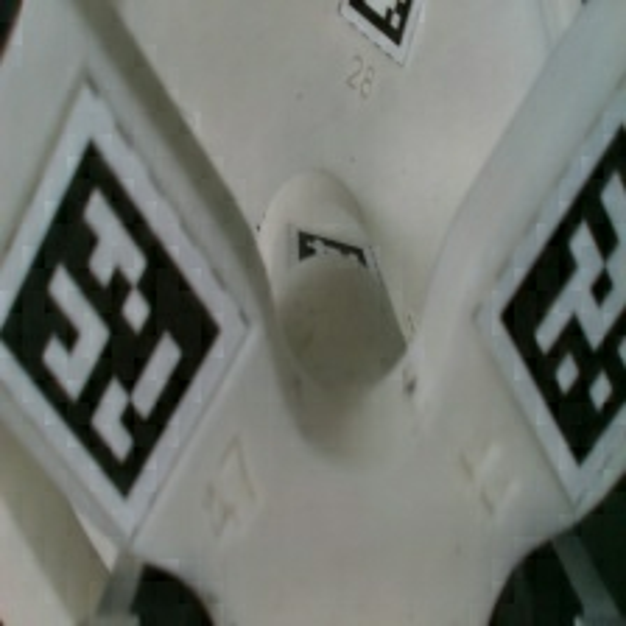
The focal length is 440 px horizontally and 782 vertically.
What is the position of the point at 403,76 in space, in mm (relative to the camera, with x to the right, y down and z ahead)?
(31, -46, 157)

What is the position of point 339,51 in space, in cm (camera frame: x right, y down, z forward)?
(0.8, -5.0, 15.3)

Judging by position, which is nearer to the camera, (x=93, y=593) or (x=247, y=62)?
(x=247, y=62)

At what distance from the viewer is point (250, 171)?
0.14m

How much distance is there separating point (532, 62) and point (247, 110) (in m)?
0.10

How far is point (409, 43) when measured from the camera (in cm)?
15.5

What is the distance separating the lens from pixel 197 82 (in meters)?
0.14

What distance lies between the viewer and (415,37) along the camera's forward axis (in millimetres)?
154

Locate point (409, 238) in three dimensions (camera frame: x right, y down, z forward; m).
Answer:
(0.033, -0.014, 0.157)

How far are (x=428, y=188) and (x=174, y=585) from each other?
0.422 feet

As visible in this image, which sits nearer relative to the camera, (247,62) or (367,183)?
(247,62)

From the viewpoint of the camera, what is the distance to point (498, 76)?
0.16 m

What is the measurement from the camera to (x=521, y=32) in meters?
0.16

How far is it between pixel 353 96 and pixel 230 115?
4.5cm

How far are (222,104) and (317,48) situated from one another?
0.04 meters

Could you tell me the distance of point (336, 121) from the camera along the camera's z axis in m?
0.16

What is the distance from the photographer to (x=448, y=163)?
0.16 meters

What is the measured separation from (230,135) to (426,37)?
7.1 cm

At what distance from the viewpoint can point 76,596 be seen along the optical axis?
160mm
